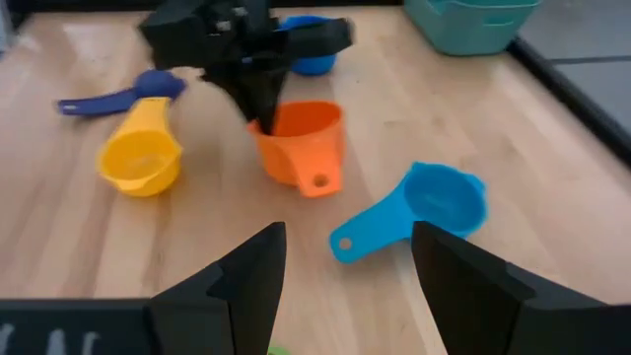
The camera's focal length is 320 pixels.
Given the blue cup at (437, 196) and the yellow cup at (141, 152), the object closer to the gripper's fingertips is the blue cup.
Compared with the orange cup at (301, 151), the blue cup at (437, 196) sits to the right in the photo.
